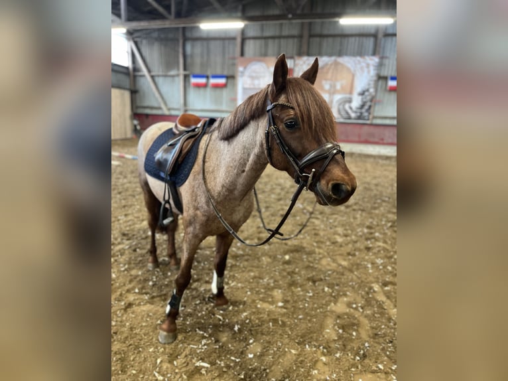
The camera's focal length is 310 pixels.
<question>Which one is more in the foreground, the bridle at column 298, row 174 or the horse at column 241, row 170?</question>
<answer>The bridle</answer>
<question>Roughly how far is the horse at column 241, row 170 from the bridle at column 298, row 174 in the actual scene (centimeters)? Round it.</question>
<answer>~42 cm</answer>
